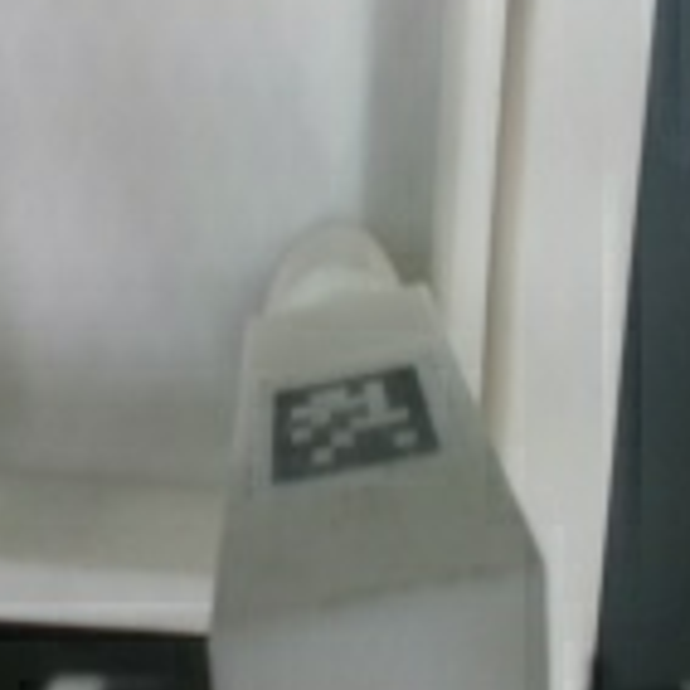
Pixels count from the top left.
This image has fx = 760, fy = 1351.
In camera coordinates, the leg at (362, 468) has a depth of 81 mm.
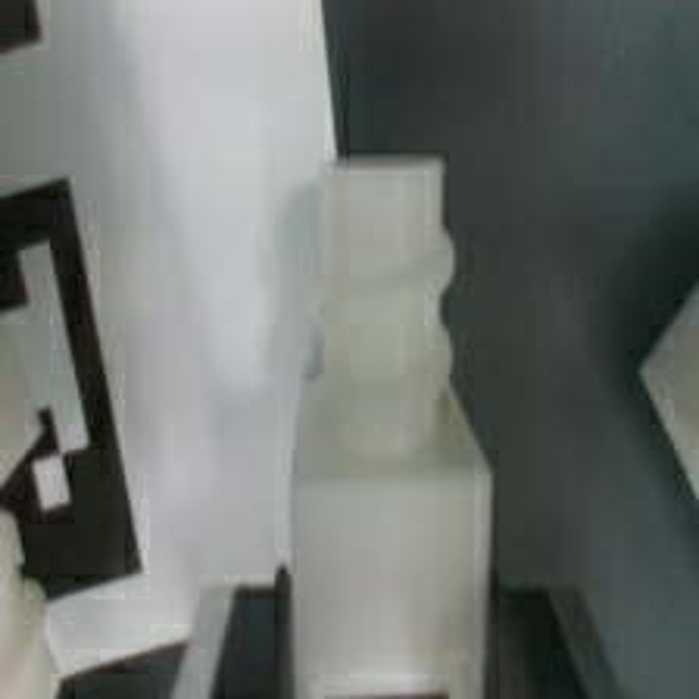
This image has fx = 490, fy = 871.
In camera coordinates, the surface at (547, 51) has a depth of 94 mm.
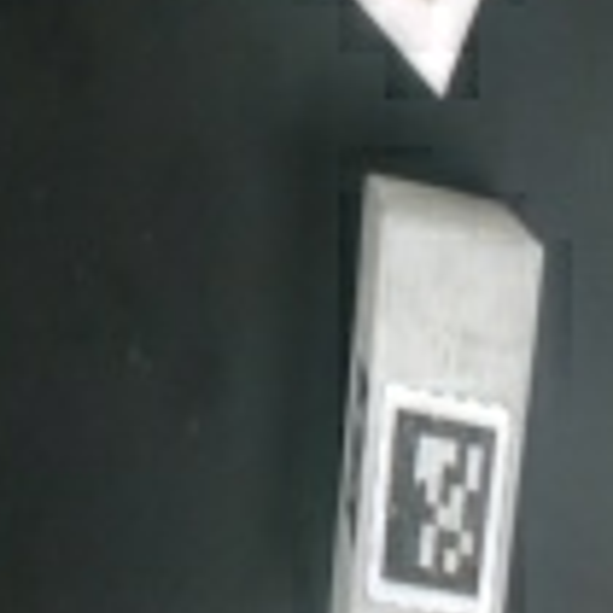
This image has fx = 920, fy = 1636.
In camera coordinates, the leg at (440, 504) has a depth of 174 mm.
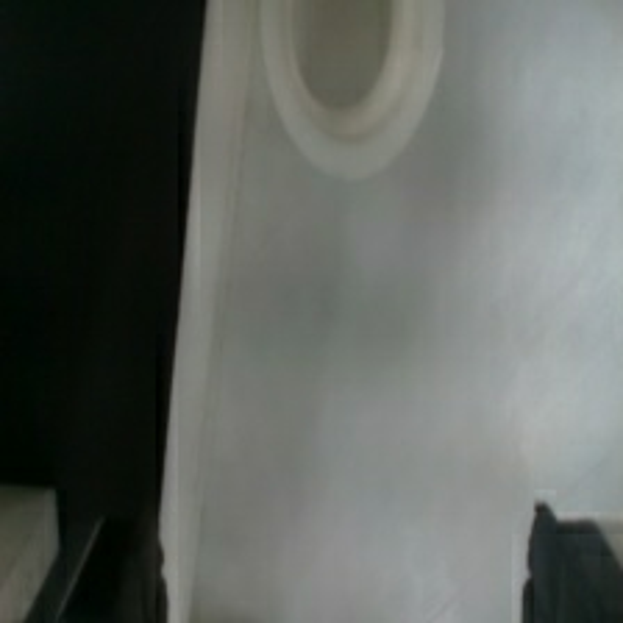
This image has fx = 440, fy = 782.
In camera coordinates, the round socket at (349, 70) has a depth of 107 mm.
